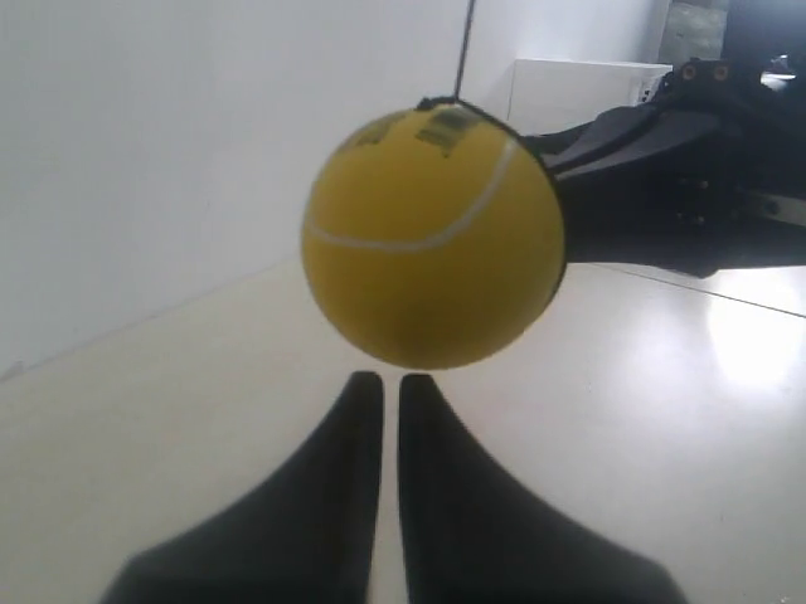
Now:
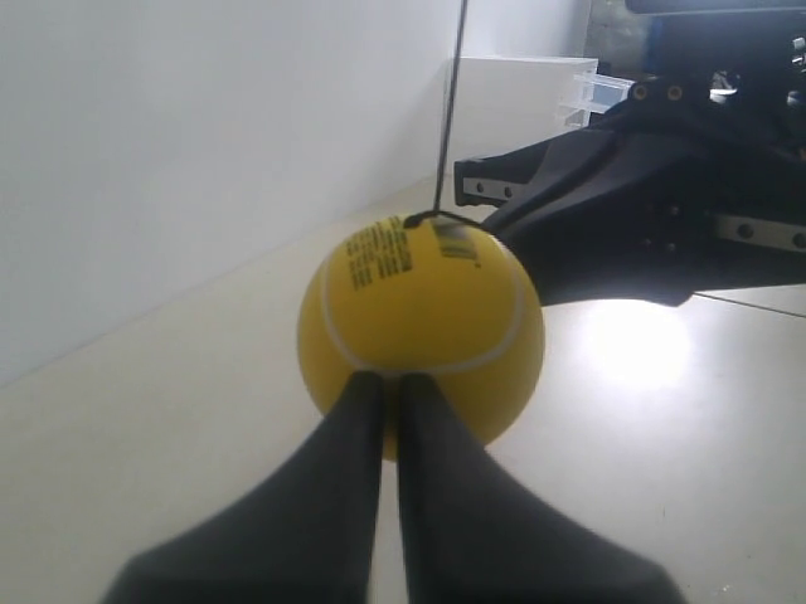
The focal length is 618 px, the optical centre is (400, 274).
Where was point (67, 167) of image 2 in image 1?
[149, 141]
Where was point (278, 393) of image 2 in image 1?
[333, 371]
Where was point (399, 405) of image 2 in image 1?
on the gripper
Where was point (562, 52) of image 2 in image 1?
[635, 58]
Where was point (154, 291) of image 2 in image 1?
[219, 267]
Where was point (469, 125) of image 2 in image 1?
[535, 126]
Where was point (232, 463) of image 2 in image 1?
[285, 433]
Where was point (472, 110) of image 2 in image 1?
[540, 111]
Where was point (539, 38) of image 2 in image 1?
[613, 43]
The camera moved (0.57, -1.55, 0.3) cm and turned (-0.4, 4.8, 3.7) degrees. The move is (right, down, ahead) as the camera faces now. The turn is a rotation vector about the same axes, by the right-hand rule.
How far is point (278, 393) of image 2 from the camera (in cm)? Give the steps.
Same point in image 1: (333, 371)
Lens distortion: small
With the camera's turn undone = (333, 371) rotated by (0.4, -4.8, -3.7) degrees = (287, 374)
Parallax in y = 374 - 393 = -19 px
Pixels from centre = 374 - 274 = 100 px
Depth = (focal length * move down - pixels from centre * move ahead) / parallax = (618 * (-1.55) - 100 * 0.3) / (-19) = (-957.9 - 30) / (-19) = -987.9 / (-19) = 52.0 cm
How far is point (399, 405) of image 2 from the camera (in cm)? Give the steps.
Same point in image 1: it moves with the camera, so can't triangulate
Depth by eye ≈ 10.6 cm
